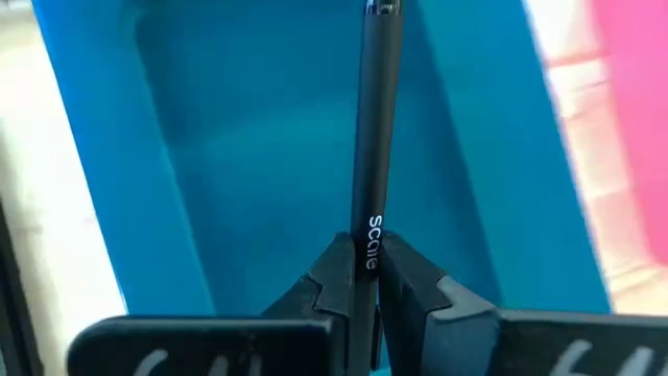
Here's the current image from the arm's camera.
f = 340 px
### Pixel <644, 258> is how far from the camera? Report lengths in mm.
About 224 mm.

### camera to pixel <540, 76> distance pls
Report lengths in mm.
Around 145 mm.

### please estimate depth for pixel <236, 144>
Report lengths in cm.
Pixel <236, 144> sits about 19.0 cm away.

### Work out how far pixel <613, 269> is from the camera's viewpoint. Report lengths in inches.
Looks like 8.7 in.

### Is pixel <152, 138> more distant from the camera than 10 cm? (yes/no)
yes

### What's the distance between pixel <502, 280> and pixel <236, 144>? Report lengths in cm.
17.8 cm or so.

